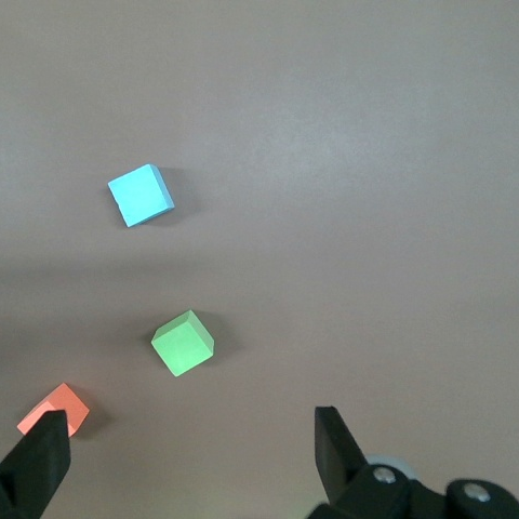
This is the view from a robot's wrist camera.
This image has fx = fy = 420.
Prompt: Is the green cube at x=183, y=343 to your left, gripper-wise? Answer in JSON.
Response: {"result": true}

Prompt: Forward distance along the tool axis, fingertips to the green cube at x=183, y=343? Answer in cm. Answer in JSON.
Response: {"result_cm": 38.4}

